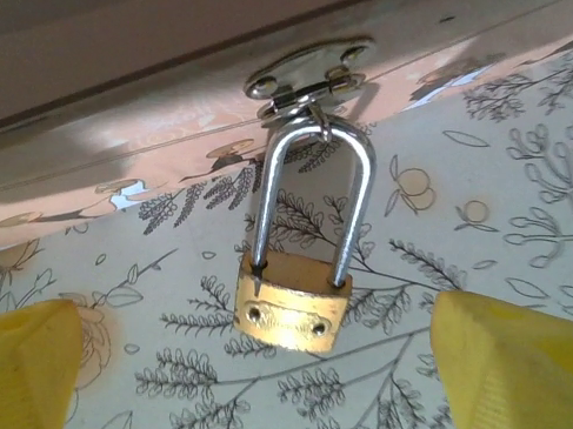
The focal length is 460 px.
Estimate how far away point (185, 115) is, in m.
0.08
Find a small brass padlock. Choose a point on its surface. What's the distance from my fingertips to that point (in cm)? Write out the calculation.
Where the fingertips would meet: pixel (255, 318), depth ≈ 9.4 cm
Small brass padlock: pixel (293, 297), depth ≈ 11.7 cm
Forward = object depth − fingertip depth = 11.7 − 9.4 = 2.3 cm
Right of the fingertips ≈ 1.0 cm
Down from the fingertips ≈ 0.3 cm
Distance = √(forward² + right² + down²) = √(2.3² + 1.0² + 0.3²) = 2.5 cm
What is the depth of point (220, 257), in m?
0.15
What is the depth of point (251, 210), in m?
0.15
